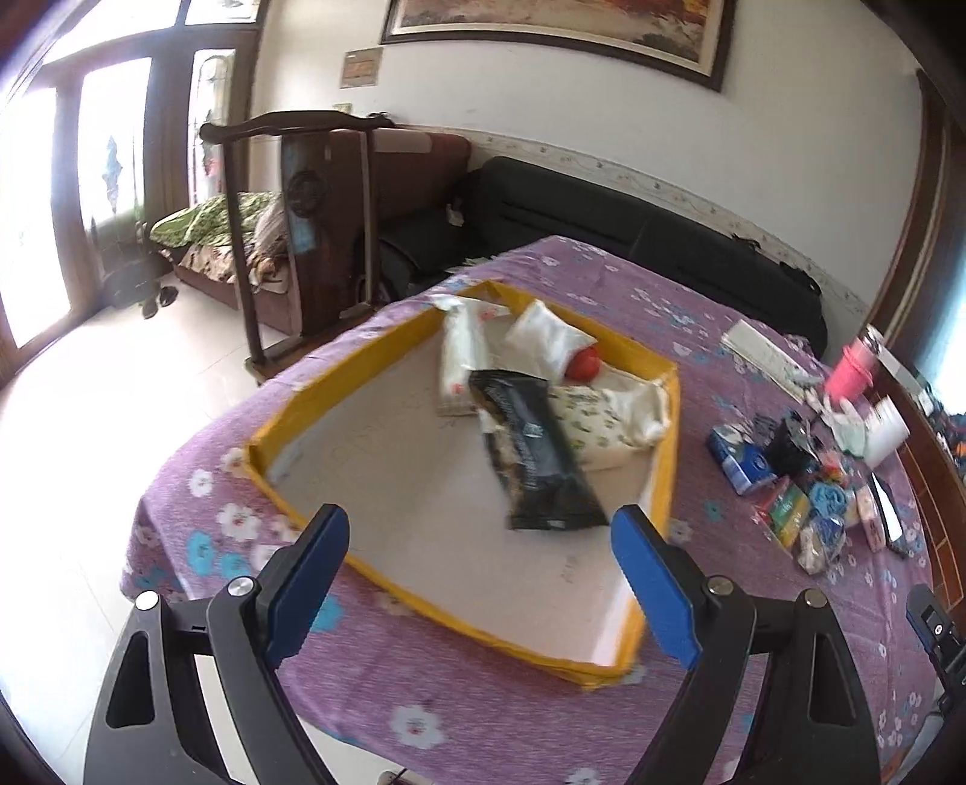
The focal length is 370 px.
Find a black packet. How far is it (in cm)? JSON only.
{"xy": [544, 483], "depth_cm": 21.1}
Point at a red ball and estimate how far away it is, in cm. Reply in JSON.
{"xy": [585, 363], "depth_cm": 33.7}
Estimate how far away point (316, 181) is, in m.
0.634
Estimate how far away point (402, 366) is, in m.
0.303
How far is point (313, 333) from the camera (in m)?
0.800
